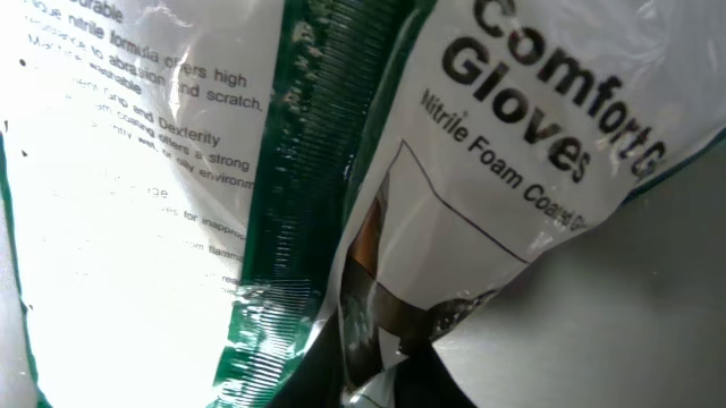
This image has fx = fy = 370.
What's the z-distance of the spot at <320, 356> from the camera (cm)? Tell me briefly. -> Roughly 7.3 centimetres from the viewpoint.
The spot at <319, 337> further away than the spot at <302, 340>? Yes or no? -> No.
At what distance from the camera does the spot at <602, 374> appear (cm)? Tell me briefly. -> Close to 12.9 centimetres.
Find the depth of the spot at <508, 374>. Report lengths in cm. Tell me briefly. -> 13.4 centimetres, roughly.
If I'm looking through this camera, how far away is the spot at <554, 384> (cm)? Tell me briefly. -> The depth is 13.3 centimetres.
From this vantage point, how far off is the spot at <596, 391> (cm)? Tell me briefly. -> Somewhere near 13.2 centimetres.
